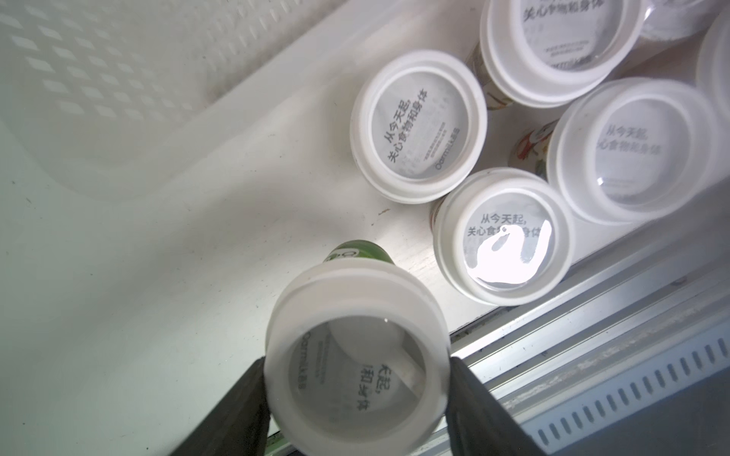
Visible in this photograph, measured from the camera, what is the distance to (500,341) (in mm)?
226

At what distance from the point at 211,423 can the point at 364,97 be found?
0.415 ft

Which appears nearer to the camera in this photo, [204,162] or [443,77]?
[443,77]

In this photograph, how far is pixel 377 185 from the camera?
139mm

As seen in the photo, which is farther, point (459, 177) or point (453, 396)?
point (459, 177)

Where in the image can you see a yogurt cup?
(357, 379)

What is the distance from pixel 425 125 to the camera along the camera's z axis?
138 mm

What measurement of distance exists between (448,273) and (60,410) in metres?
0.381

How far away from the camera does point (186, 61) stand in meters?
0.191

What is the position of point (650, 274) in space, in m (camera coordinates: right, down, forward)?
(0.244, 0.039, 0.214)

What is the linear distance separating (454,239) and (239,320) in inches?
7.73

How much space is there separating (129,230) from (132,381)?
0.136m

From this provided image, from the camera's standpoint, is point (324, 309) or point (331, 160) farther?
point (331, 160)

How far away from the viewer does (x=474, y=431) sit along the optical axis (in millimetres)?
70

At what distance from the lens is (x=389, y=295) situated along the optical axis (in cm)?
8.0

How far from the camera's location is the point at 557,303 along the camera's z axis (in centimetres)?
21.9

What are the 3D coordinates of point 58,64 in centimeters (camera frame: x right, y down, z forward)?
(-14.1, -7.0, 11.9)

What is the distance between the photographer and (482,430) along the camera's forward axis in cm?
6.6
